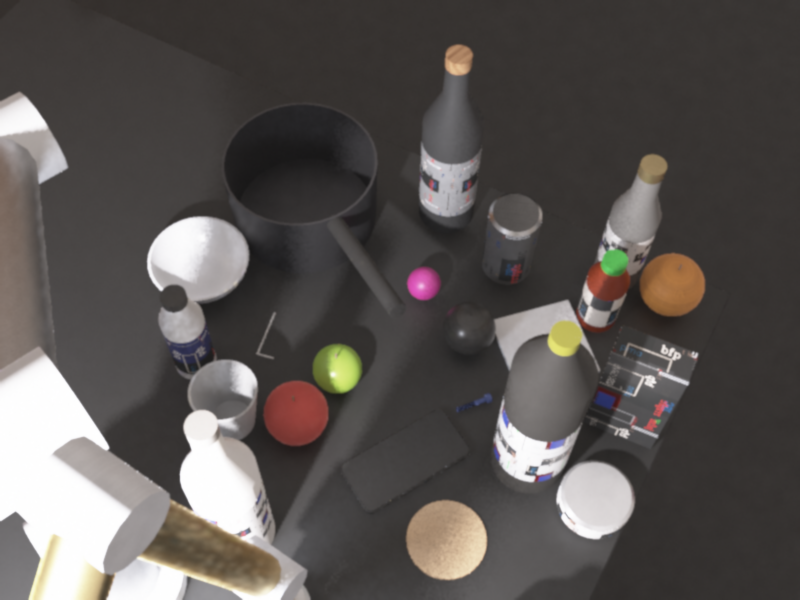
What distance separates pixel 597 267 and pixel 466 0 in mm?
1894

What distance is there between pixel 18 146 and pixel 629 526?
1.568m

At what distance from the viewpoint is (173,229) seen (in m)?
1.343

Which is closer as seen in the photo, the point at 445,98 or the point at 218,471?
the point at 218,471

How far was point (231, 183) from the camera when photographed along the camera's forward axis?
1.352m

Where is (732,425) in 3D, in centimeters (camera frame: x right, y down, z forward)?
(74.1, 28.0, 226.0)

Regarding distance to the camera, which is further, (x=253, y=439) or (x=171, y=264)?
(x=171, y=264)

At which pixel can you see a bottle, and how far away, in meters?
(604, 292), 1.231 meters

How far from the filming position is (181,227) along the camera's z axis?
1349mm

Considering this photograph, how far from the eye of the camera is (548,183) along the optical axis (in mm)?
2600

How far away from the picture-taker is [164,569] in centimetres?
111.3

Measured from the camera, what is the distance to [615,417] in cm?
120.1

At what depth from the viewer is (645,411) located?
1160mm

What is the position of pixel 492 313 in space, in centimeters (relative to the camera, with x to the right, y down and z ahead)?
(12.1, 1.8, 132.4)

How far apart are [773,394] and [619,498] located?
128.6 centimetres

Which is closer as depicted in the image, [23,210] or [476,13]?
[23,210]

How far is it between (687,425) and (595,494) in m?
1.174

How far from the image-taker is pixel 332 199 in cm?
141.1
